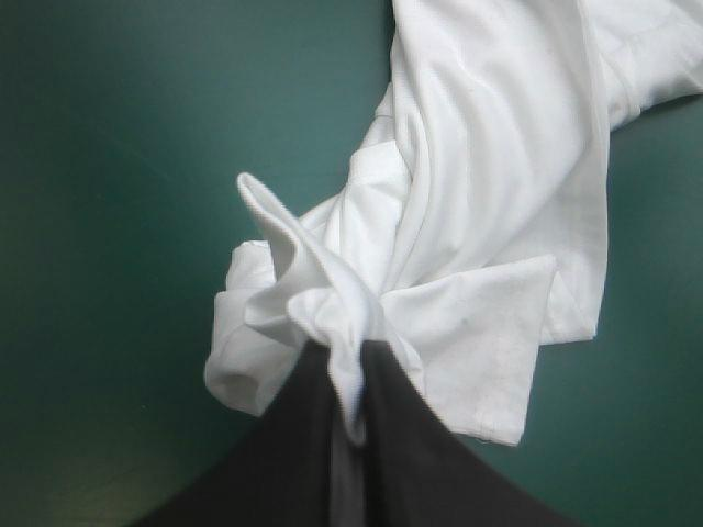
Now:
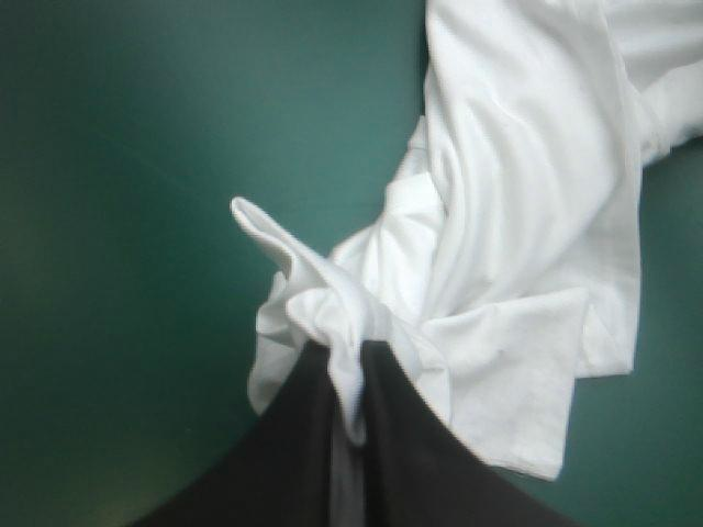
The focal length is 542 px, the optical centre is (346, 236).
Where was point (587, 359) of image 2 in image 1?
[551, 326]
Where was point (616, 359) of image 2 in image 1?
[581, 325]
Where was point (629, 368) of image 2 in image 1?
[593, 333]
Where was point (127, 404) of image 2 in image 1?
[81, 383]
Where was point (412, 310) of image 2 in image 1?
[374, 282]
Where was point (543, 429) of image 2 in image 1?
[508, 399]
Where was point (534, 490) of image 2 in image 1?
[499, 458]
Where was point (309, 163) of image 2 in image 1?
[270, 130]
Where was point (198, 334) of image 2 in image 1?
[155, 309]
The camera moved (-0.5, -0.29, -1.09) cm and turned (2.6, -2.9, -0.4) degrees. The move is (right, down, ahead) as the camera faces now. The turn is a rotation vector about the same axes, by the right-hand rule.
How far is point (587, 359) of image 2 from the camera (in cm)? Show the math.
Match in image 1: (551, 326)
Lens distortion: small
With the camera's turn undone = (551, 326) rotated by (-2.6, 2.9, 0.4) degrees = (584, 355)
Parallax in y = 355 - 359 = -4 px, too small to triangulate
Estimated depth ~ 30.9 cm
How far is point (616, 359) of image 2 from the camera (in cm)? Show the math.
Match in image 1: (581, 325)
Lens distortion: small
With the camera's turn undone = (581, 325) rotated by (-2.6, 2.9, 0.4) degrees = (616, 355)
Parallax in y = 355 - 359 = -4 px, too small to triangulate
Estimated depth ~ 31.1 cm
